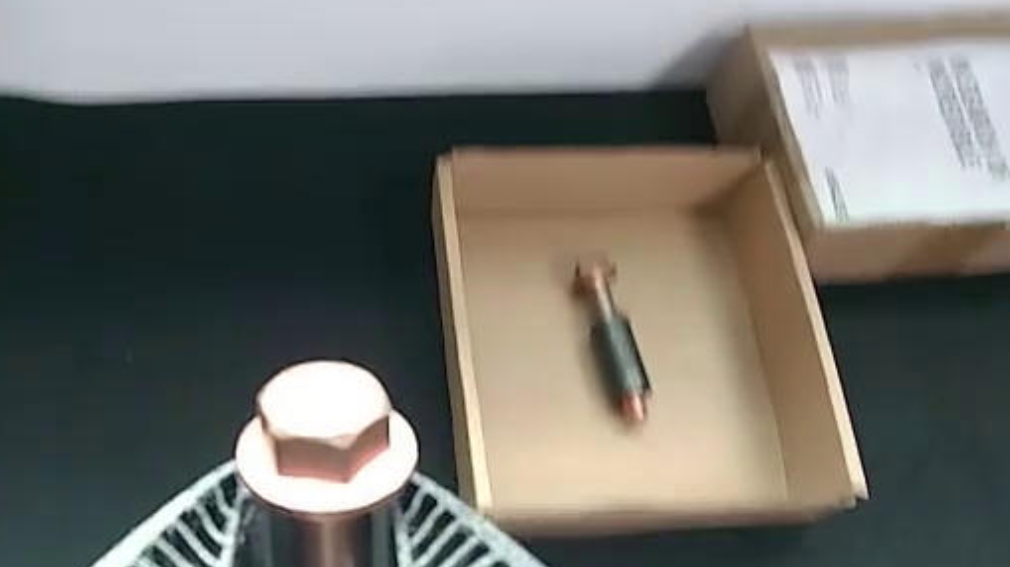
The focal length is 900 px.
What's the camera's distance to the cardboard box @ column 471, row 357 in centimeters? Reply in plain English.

Relative to the camera, the cardboard box @ column 471, row 357 sits at a depth of 36.1 centimetres.

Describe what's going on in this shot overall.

A gripper holds a copper-coloured hex-head bolt at the bottom of the view, over a black surface. Beside it is an open cardboard box with a similar copper and dark bolt-like part lying inside. Another cardboard box with a white printed label sits at the upper right, and the background behind is pale.

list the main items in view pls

Two bolt-like parts, open cardboard box, labelled box, ribbed gripper fingers

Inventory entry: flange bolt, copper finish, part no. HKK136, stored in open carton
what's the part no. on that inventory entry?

HKK136

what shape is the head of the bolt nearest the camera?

It's hexagonal, with a round flange under it.

